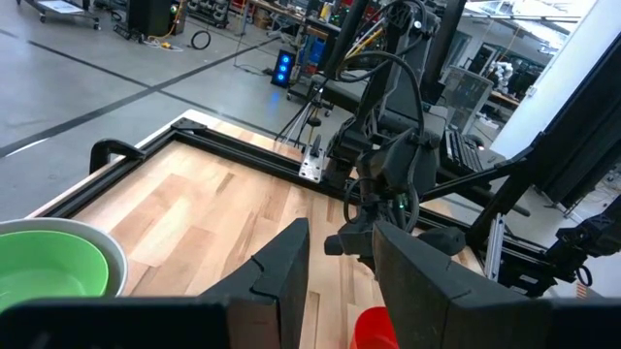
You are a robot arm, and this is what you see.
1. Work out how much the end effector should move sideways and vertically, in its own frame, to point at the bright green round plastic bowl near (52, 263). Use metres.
Shift 0.282 metres left and 0.139 metres down.
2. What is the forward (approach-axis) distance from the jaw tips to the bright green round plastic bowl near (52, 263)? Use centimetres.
Still 17.6 centimetres.
